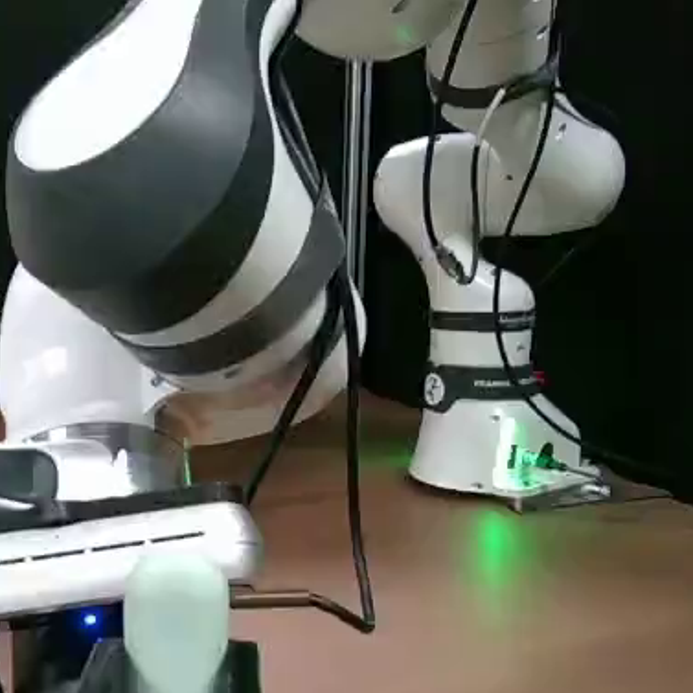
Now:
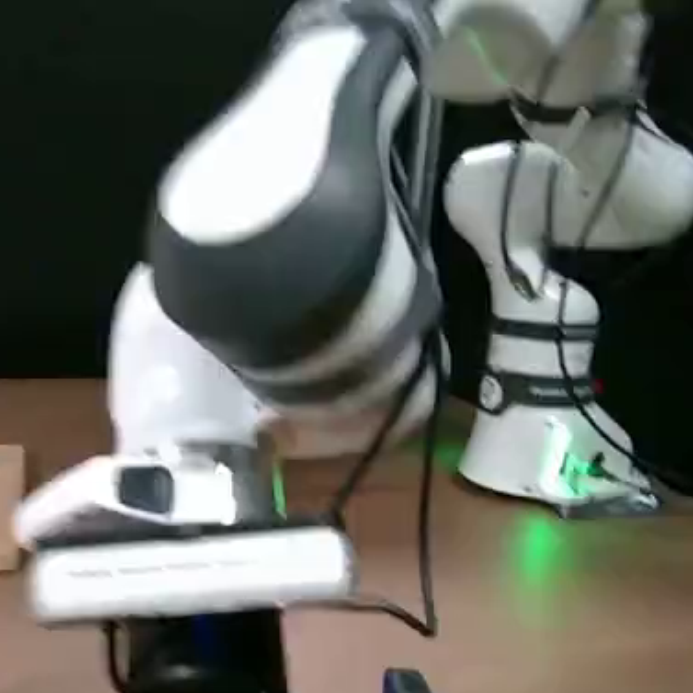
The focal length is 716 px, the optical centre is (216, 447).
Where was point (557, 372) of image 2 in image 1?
[499, 362]
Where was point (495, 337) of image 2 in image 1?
[434, 332]
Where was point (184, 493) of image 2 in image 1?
[69, 481]
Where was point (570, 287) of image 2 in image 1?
[503, 275]
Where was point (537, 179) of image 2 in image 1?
[462, 166]
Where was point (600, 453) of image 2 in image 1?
[548, 443]
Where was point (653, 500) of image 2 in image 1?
[605, 489]
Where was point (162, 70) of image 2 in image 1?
hidden
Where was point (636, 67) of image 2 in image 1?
[547, 46]
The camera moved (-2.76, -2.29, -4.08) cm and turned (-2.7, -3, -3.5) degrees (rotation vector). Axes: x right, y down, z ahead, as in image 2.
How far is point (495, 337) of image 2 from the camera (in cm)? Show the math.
Match in image 1: (434, 332)
Lens distortion: small
Corrected for the turn = (434, 332) rotated by (2.7, 3, 3.5) degrees = (486, 310)
Disparity in y = 310 - 337 = -27 px
Pixels from centre = 310 - 447 = -137 px
Depth = (focal length * move down - pixels from centre * move ahead) / disparity = (716 * (-2.29) - (-137) * (-4.08)) / (-27) = (-1639.64 - 558.96) / (-27) = -2198.6 / (-27) = 81.4 cm
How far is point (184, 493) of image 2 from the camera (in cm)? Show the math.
Match in image 1: (69, 481)
Lens distortion: small
Corrected for the turn = (69, 481) rotated by (2.7, 3, 3.5) degrees = (107, 439)
Disparity in x = 107 - 184 = -77 px
Pixels from centre = 107 - 216 = -109 px
Depth = (focal length * move right - pixels from centre * move ahead) / disparity = (716 * (-2.76) - (-109) * (-4.08)) / (-77) = (-1976.16 - 444.72) / (-77) = -2420.88 / (-77) = 31.4 cm
